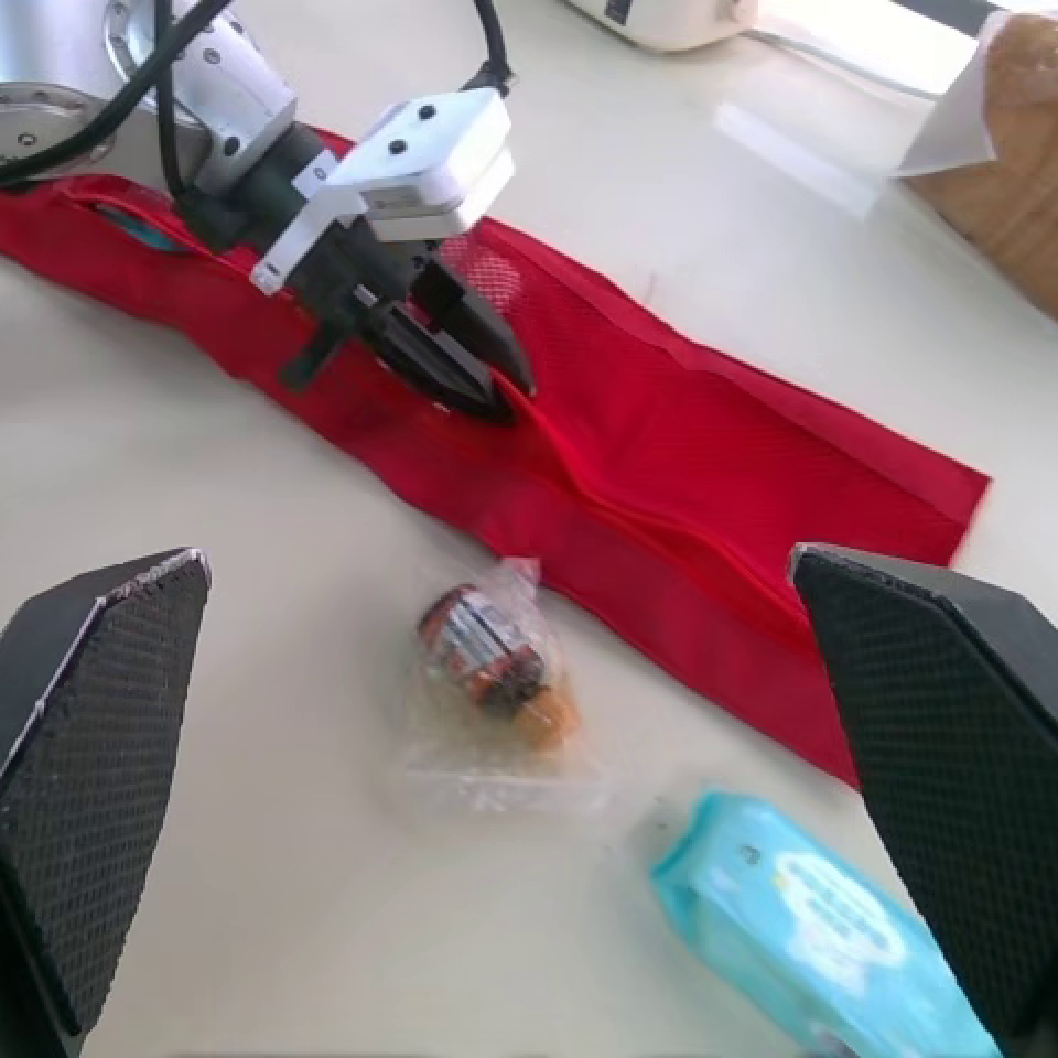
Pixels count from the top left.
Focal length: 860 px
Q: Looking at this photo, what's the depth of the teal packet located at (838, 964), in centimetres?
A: 24.0 cm
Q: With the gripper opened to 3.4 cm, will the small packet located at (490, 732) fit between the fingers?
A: No
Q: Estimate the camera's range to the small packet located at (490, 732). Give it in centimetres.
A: 29.8 cm
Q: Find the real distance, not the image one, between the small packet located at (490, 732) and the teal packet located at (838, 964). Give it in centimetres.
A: 12.3 cm
